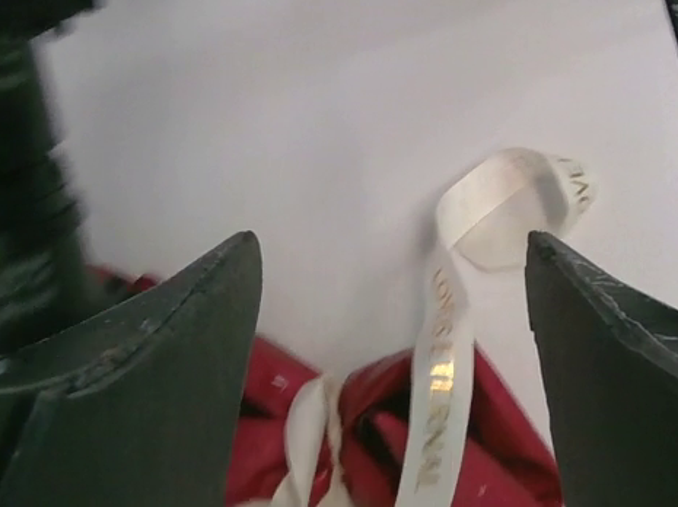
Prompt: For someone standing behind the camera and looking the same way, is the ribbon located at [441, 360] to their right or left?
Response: right

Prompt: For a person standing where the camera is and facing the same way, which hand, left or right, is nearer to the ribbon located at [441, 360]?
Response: right

